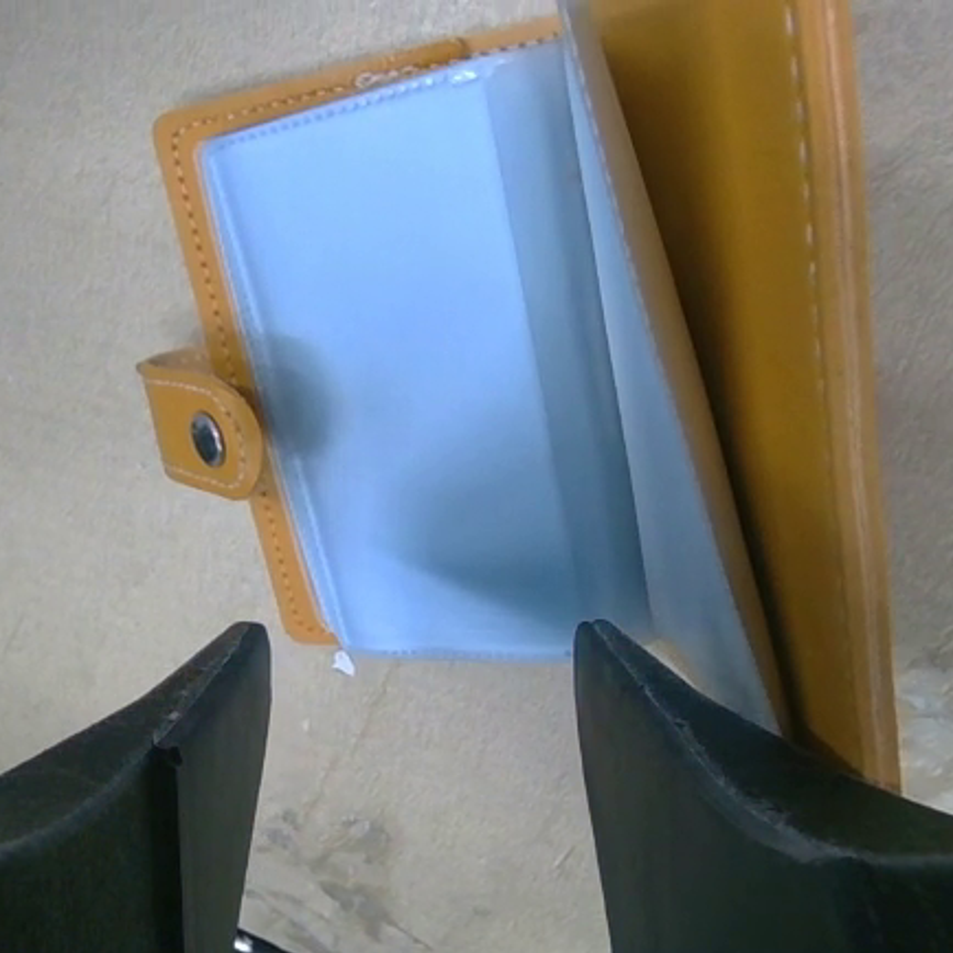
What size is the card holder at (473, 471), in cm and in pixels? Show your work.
Physical span ≈ 10.3 cm
Edge pixels: (340, 68), (495, 656)
Apparent span = √((495 − 340)² + (656 − 68)²) = 608 px
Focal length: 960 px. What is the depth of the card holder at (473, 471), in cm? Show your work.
Distance from the camera = focal length × physical span ÷ apparent span = 960 × 10.3 ÷ 608 = 16.3 cm
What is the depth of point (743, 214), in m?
0.110
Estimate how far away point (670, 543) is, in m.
0.141
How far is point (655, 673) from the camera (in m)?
0.118
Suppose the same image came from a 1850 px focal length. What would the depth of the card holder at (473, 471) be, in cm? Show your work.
Distance from the camera = focal length × physical span ÷ apparent span = 1850 × 10.3 ÷ 608 = 31.3 cm
